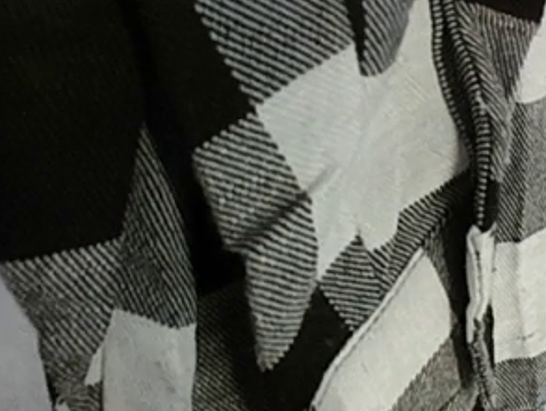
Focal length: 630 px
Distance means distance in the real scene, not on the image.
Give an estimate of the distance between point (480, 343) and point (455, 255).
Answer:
1.0 in
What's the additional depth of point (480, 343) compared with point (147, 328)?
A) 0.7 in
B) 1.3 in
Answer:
B)
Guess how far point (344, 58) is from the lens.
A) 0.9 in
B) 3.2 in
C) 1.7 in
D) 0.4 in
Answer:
B)
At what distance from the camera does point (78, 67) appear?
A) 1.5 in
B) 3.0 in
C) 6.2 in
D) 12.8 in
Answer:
B)
